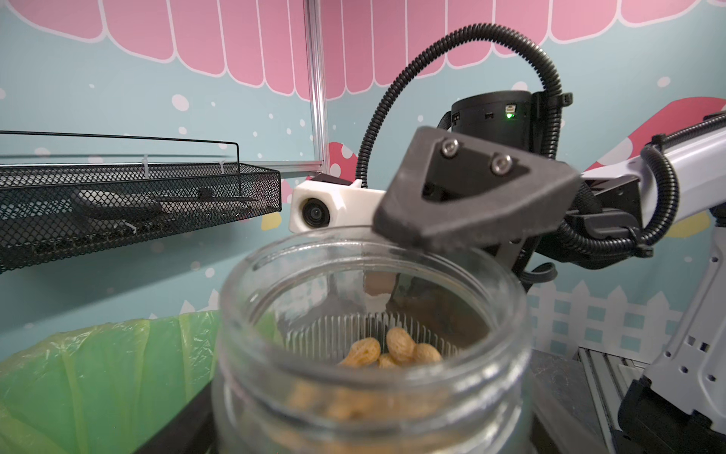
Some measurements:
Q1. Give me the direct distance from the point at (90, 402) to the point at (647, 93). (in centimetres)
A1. 92.0 cm

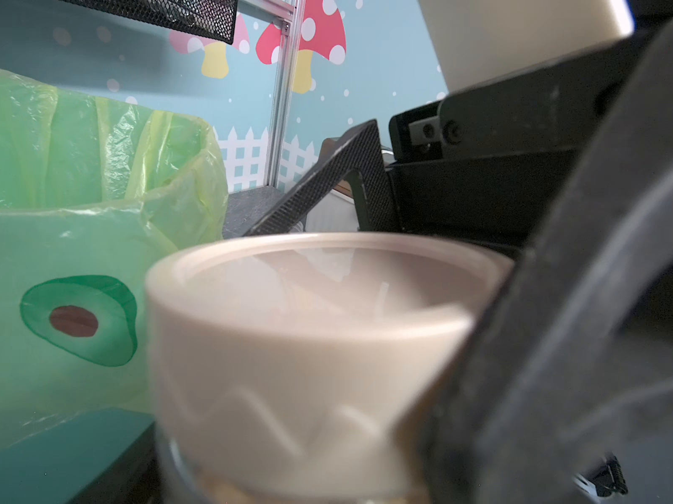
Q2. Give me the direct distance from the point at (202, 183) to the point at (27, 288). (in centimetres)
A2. 9.1 cm

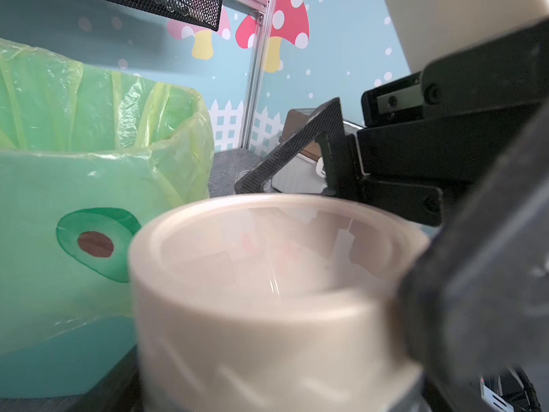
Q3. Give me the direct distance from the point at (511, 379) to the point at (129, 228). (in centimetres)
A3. 55.6 cm

